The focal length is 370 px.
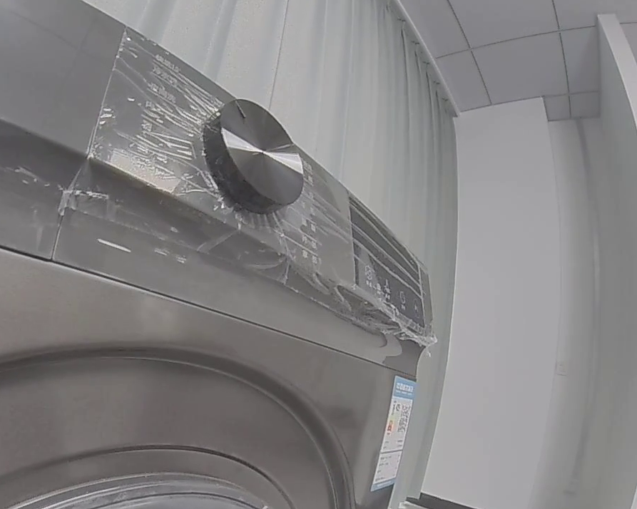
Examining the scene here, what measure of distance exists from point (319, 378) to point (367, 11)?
7.074 ft

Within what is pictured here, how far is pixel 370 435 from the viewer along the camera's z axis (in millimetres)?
313

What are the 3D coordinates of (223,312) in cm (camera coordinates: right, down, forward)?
(-4.6, 2.8, 17.8)

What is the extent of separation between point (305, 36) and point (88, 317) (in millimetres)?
1489

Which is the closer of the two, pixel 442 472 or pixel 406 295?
pixel 406 295

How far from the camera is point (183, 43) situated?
864 millimetres

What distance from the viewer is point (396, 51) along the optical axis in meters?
2.13

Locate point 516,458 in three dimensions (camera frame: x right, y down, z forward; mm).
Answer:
(1283, 1148, 2018)

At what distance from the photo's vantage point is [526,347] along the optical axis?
7.370 ft

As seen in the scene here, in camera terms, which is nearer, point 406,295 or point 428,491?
point 406,295

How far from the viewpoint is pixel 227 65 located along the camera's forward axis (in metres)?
0.98

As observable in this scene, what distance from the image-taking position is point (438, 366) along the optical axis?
92.95 inches

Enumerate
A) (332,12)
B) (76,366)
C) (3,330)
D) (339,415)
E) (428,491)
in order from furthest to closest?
(428,491) > (332,12) > (339,415) > (76,366) > (3,330)

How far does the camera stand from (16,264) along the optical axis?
10.1 centimetres

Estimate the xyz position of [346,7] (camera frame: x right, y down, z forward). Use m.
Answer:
(0.191, -1.169, 1.688)

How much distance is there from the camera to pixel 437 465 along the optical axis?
2.19m

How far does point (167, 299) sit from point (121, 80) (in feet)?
0.33

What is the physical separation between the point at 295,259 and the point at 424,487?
256.4cm

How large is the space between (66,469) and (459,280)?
106.63 inches

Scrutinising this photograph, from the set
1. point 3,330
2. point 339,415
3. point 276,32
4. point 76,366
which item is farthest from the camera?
point 276,32

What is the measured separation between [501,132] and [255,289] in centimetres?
315.5

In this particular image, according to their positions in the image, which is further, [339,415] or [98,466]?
[339,415]

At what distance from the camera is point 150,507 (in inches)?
5.31
